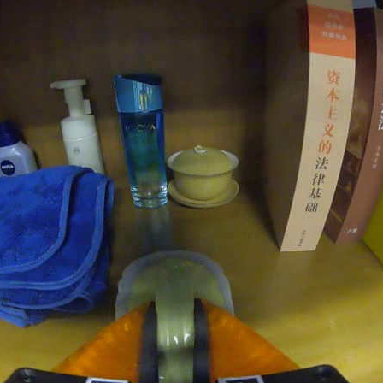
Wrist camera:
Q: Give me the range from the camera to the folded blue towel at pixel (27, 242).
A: It's 19.3 centimetres away.
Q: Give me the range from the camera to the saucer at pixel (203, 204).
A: It's 33.7 centimetres away.
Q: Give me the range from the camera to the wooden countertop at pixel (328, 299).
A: It's 20.9 centimetres away.
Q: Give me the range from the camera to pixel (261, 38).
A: It's 31.2 centimetres away.
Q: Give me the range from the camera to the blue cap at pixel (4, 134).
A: It's 30.8 centimetres away.
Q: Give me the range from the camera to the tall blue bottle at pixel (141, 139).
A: It's 31.2 centimetres away.
